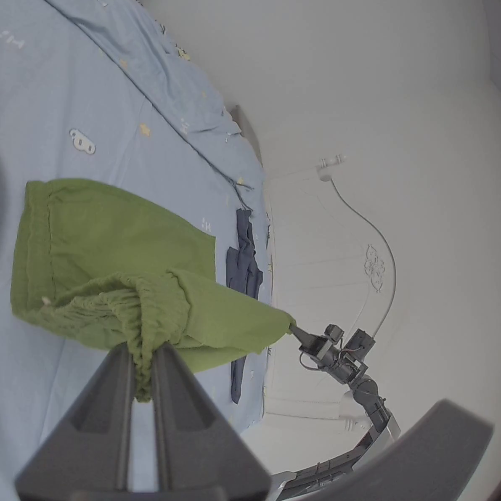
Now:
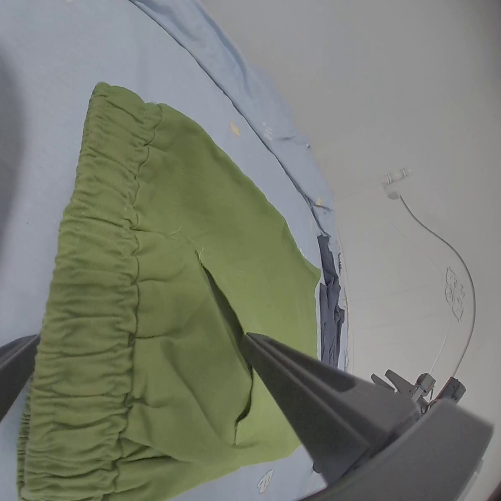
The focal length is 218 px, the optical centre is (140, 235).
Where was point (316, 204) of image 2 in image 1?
[237, 183]
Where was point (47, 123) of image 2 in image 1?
[11, 158]
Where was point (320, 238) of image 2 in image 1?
[239, 211]
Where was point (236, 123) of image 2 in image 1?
[150, 124]
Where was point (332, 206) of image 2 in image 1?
[254, 185]
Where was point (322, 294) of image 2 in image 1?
[230, 256]
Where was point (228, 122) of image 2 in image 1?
[140, 126]
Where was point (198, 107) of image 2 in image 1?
[112, 121]
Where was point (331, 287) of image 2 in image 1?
[242, 251]
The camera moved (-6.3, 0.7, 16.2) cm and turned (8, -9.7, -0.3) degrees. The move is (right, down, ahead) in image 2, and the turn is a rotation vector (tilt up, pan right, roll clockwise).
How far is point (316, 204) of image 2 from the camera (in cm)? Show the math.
Same point in image 1: (237, 183)
Lens distortion: too large to triangulate
Estimated depth ≈ 61.3 cm
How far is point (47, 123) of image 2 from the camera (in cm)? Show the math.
Same point in image 1: (11, 158)
Lens distortion: too large to triangulate
Estimated depth ≈ 11.9 cm
